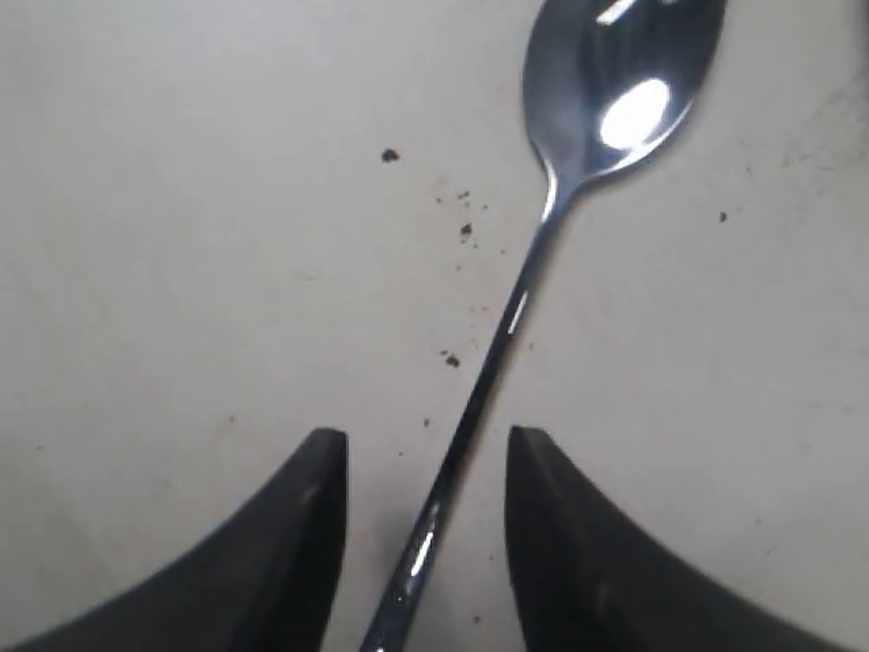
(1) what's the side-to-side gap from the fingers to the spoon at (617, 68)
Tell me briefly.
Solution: The TCP must translate sideways to align with the spoon at (617, 68), by 4.2 centimetres right.
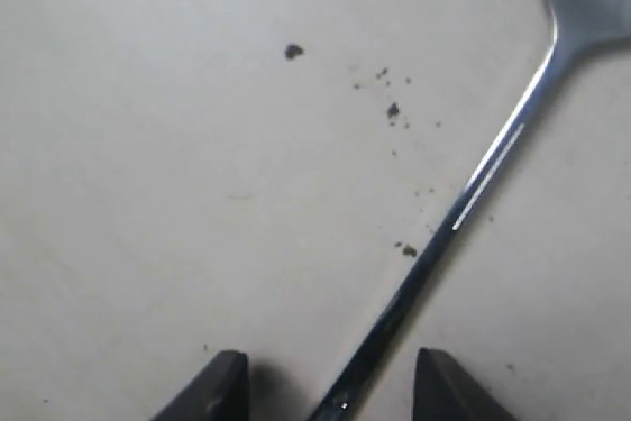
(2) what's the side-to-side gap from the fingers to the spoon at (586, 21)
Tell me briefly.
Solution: The TCP must translate sideways to align with the spoon at (586, 21), by 4.8 centimetres right.
